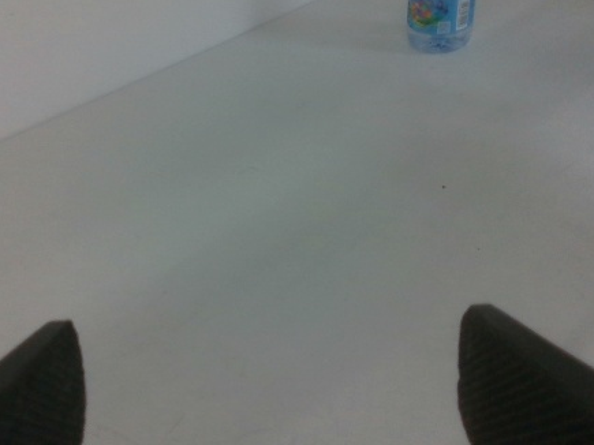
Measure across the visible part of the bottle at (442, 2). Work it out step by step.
Actual span ≈ 6.3 cm
Edge pixels: (409, 1), (474, 4)
Apparent span = sqrt((474 - 409)^2 + (4 - 1)^2) = 65 px
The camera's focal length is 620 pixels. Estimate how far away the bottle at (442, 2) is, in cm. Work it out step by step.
Depth = focal length * actual span / apparent span = 620 * 6.3 / 65 = 60.1 cm
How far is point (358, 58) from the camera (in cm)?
66.3
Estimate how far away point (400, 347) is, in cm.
37.1
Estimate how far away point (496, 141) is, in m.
0.52
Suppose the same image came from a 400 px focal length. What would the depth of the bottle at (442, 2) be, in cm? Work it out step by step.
Depth = focal length * actual span / apparent span = 400 * 6.3 / 65 = 38.8 cm
